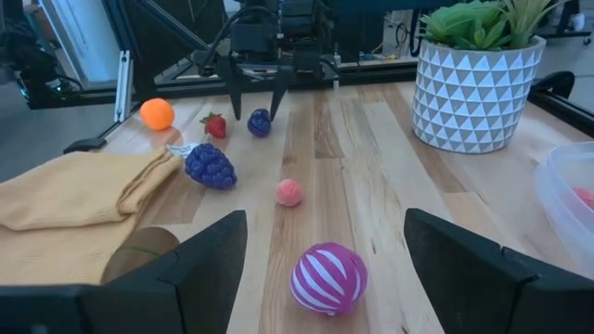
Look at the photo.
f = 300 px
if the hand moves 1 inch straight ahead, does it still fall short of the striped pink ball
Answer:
yes
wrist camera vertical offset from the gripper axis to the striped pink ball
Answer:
3.0 inches down
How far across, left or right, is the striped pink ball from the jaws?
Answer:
0.4 inches to the right
